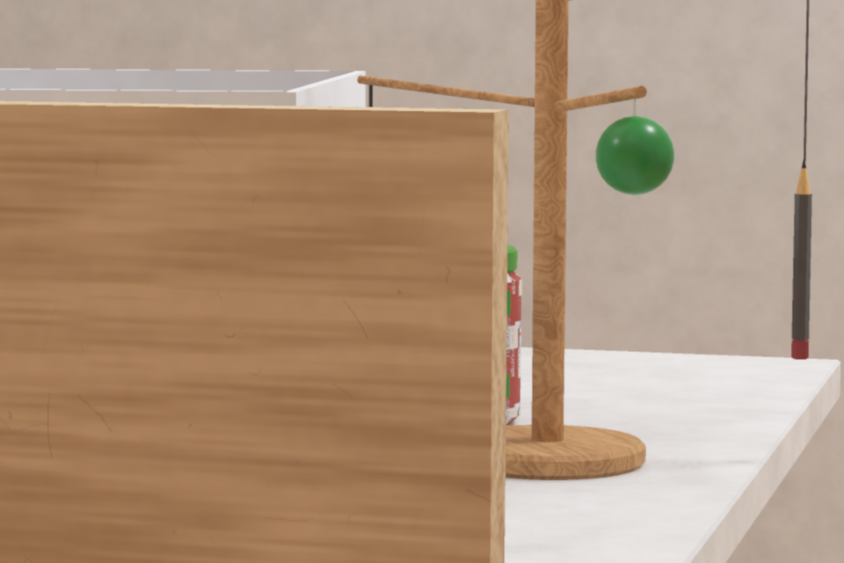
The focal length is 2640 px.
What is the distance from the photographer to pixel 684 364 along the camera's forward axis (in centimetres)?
195.1

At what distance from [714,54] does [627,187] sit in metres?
2.496

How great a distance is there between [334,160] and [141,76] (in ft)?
3.199

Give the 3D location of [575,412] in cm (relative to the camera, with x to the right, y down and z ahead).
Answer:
(10.0, 8.5, 172.6)

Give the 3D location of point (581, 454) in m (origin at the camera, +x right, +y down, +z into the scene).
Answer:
(0.090, 0.097, 1.486)

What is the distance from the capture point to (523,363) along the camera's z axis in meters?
1.952

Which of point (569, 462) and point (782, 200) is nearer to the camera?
point (569, 462)

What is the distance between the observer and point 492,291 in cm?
80.2

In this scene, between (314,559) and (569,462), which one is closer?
(314,559)

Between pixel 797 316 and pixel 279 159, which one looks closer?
pixel 279 159

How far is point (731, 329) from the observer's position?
3907 millimetres

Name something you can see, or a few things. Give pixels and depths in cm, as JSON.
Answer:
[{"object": "ball", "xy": [635, 155], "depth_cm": 140.7}]

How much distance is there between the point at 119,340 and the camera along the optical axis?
0.834 meters

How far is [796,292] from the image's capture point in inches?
60.65

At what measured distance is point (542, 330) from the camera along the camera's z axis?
152.0 centimetres

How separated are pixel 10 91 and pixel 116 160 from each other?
1.915ft

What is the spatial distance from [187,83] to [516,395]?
0.313 metres

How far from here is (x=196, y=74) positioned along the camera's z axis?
5.784ft
